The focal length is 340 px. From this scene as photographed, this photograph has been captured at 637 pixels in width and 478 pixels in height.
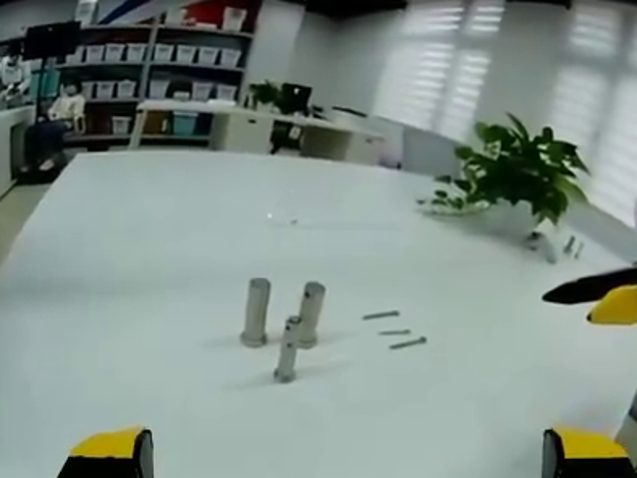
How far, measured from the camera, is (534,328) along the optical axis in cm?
44.5

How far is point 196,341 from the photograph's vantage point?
29.4 centimetres

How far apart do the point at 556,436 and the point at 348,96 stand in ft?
16.352

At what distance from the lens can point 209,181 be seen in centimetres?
74.3

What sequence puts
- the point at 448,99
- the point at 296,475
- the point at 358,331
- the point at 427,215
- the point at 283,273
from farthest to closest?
1. the point at 448,99
2. the point at 427,215
3. the point at 283,273
4. the point at 358,331
5. the point at 296,475

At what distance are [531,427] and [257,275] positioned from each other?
36.5 cm

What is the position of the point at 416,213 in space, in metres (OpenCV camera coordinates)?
(0.249, -0.068, 0.854)

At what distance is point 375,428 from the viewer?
0.243m

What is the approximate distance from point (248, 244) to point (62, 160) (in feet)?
12.199

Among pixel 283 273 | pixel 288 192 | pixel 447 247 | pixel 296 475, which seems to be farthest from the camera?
pixel 288 192

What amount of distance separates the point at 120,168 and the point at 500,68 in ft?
10.206

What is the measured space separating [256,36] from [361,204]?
4824mm

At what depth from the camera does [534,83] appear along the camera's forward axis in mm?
2251

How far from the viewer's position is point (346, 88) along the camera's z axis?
461.1 centimetres

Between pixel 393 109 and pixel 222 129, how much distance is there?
199.8 centimetres

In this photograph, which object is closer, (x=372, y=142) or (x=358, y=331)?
(x=358, y=331)

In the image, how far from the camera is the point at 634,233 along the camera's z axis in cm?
158.6

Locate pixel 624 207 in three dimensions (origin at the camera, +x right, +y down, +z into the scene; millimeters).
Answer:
(2083, -313, 1651)

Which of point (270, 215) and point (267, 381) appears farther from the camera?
point (270, 215)

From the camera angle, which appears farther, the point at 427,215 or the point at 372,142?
the point at 372,142

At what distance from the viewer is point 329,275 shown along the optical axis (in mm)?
461

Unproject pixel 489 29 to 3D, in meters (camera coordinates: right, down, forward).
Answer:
(1.586, -2.124, 2.593)

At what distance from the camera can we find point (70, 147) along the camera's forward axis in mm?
3335
